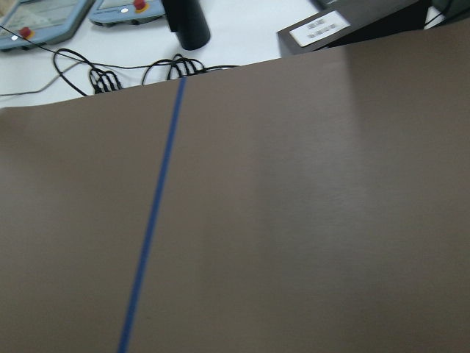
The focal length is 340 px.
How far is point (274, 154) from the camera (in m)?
0.401
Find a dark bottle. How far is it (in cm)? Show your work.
Pixel: (186, 22)
Edges: (170, 28), (204, 16)
Apparent size = √((204 - 170)² + (28 - 16)²) = 36 px
Actual size ≈ 7.4 cm
Depth = focal length · actual size / apparent size = 340 · 7.4 / 36 = 69.9 cm
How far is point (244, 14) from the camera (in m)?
0.741
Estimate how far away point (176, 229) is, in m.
0.384
